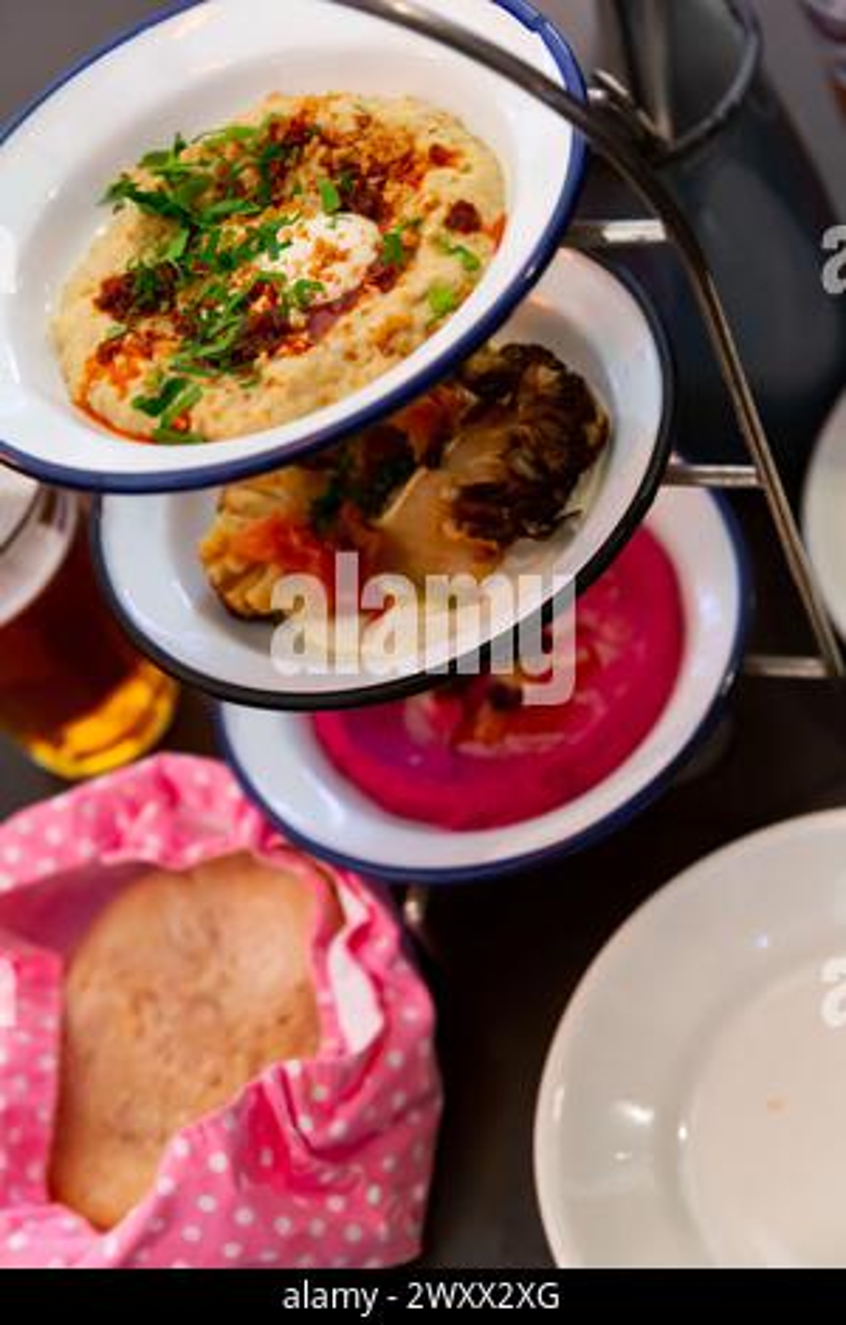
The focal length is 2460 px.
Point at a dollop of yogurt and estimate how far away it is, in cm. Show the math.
Pixel: (328, 252)
Endpoints: (260, 266), (379, 243)
Size in the image = sqrt((379 - 260)^2 + (266 - 243)^2) = 121 px
Physical size ≈ 3.6 cm
Depth = focal length * physical size / size in the image = 2460 * 3.6 / 121 = 73.2 cm
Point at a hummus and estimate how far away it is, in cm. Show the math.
Pixel: (274, 263)
Endpoints: (66, 381), (489, 150)
Size in the image = sqrt((489 - 66)^2 + (381 - 150)^2) = 482 px
Physical size ≈ 14.5 cm
Depth = focal length * physical size / size in the image = 2460 * 14.5 / 482 = 74.0 cm
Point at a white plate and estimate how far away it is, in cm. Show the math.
Pixel: (576, 553)
Endpoints: (148, 649), (666, 379)
Size in the image = sqrt((666 - 148)^2 + (649 - 379)^2) = 584 px
Physical size ≈ 19.4 cm
Depth = focal length * physical size / size in the image = 2460 * 19.4 / 584 = 81.7 cm
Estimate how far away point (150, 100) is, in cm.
77.3
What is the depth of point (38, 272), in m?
0.766
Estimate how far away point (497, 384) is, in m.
0.816
